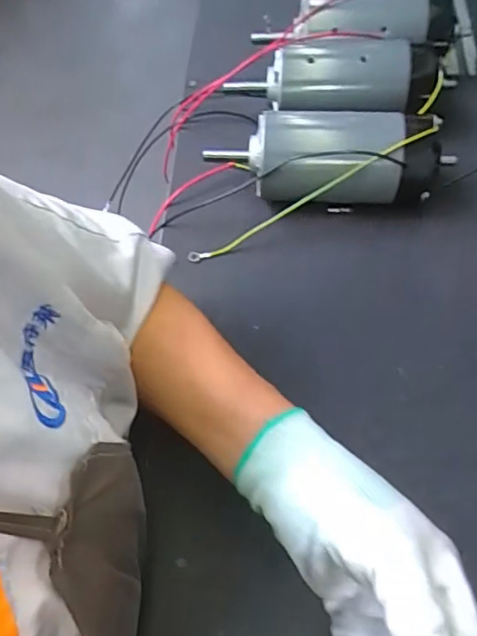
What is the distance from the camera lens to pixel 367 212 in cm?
51.5

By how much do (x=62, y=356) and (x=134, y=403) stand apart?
0.092m

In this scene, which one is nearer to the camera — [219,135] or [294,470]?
[294,470]

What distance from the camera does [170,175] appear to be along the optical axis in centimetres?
67.4

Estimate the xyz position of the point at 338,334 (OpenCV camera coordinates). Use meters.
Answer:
(0.088, 0.015, 0.459)

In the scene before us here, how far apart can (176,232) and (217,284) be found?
0.079 meters

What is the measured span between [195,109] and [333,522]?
493 millimetres

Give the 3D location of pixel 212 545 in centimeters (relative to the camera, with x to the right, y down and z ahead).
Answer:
(-1.9, 16.7, 37.6)

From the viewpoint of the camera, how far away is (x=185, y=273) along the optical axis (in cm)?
50.4

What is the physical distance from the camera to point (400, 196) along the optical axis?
0.493 meters

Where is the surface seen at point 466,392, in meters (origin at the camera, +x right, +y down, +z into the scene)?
(0.185, 0.061, 0.425)

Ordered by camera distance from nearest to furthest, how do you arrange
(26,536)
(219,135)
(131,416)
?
(26,536)
(131,416)
(219,135)

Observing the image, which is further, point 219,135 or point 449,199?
point 219,135

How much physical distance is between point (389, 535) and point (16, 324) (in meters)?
0.199

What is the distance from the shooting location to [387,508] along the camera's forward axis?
26.2 centimetres

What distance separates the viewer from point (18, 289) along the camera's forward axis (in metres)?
0.207

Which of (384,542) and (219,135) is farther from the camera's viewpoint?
(219,135)

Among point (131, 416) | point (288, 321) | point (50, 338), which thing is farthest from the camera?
point (288, 321)

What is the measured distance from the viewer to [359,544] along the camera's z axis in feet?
0.830

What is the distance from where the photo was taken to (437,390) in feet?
1.405

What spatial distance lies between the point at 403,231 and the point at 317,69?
184 mm

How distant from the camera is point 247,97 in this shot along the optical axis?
0.578 metres

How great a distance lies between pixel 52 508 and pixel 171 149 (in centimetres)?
51.8
